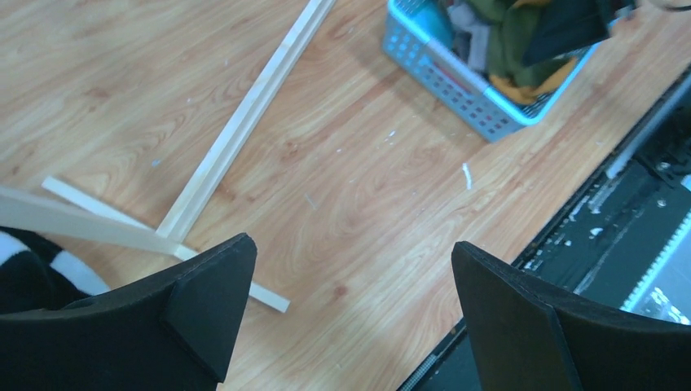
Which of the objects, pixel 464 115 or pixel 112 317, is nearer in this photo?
pixel 112 317

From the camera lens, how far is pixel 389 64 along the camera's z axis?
17.90 inches

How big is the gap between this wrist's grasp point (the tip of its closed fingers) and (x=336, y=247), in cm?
24.6

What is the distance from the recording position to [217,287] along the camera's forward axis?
11.2 cm

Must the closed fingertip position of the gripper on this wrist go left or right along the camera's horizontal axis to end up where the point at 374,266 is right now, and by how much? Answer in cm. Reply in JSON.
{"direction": "right", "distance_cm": 2.6}

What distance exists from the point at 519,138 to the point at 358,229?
24.7 centimetres

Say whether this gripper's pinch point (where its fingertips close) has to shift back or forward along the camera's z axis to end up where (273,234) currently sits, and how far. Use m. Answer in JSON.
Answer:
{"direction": "forward", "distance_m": 0.236}

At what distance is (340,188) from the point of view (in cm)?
40.8

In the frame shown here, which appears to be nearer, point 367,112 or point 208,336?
point 208,336

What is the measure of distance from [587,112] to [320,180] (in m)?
0.386

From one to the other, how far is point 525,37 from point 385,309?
34.3 centimetres

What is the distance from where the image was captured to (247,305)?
0.365m

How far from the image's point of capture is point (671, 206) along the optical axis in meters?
0.465

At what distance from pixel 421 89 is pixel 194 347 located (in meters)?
0.423

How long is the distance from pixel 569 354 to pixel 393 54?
42.5 cm

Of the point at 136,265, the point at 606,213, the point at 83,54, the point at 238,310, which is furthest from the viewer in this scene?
the point at 606,213

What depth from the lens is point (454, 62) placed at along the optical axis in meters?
0.370

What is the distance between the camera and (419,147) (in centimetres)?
43.4

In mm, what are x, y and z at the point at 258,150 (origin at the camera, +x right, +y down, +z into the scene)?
(-107, -56, 404)

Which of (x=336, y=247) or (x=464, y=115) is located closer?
(x=336, y=247)

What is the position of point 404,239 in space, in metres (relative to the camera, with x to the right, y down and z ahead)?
(0.061, 0.047, 0.405)

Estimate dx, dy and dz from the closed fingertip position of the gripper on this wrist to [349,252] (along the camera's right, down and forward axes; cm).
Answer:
(-0.2, 4.1, 24.4)

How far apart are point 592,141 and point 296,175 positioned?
40.2cm

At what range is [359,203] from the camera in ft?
1.337

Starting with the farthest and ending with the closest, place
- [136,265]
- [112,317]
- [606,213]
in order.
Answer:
[606,213], [136,265], [112,317]

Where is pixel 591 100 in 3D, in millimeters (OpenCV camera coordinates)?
(338, -139, 490)

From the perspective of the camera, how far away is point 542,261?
0.425m
